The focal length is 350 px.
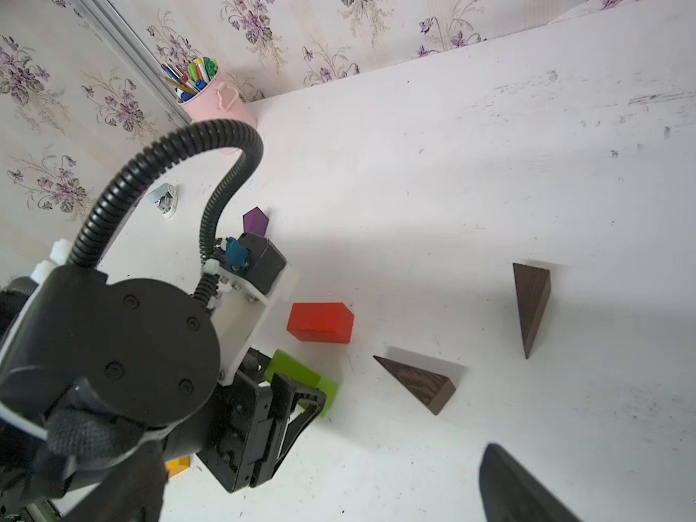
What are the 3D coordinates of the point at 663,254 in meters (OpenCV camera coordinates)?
(0.232, -0.004, 0.289)

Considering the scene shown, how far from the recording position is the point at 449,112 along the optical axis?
1.530 ft

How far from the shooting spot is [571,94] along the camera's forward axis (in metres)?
0.40

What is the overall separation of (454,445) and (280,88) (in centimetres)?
69.3

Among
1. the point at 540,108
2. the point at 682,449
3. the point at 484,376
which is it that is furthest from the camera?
the point at 540,108

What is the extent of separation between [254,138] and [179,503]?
0.36 metres

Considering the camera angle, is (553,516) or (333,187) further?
(333,187)

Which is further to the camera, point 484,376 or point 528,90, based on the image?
point 528,90

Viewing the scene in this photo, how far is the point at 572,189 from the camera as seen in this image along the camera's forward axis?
13.61 inches

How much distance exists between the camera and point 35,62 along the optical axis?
603 millimetres

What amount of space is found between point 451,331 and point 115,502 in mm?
287

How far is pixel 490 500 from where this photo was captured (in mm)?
92

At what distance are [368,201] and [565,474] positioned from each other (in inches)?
11.95

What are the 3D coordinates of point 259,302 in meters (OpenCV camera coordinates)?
(-0.059, 0.026, 0.230)

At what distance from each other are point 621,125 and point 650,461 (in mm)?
271

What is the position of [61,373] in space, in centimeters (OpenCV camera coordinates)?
(-9.1, 3.3, 10.4)

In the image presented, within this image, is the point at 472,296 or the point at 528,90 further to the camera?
the point at 528,90

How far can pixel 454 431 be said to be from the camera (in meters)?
0.28

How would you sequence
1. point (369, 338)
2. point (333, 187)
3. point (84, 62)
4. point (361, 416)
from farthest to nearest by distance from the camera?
point (84, 62) > point (333, 187) > point (369, 338) > point (361, 416)

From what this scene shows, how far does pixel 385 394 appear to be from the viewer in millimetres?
316

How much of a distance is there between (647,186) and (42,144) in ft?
2.94

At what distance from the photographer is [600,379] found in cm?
26.4

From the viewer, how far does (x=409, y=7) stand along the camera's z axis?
0.55 m
